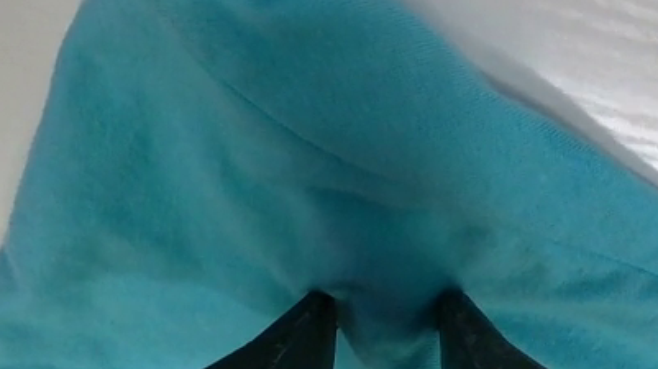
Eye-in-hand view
Depth-wise, along the approach, the turquoise cloth near (263, 136) lies in front of the fingers by 0.3 in.
With the gripper as reference, the turquoise cloth near (263, 136) sits to the left.
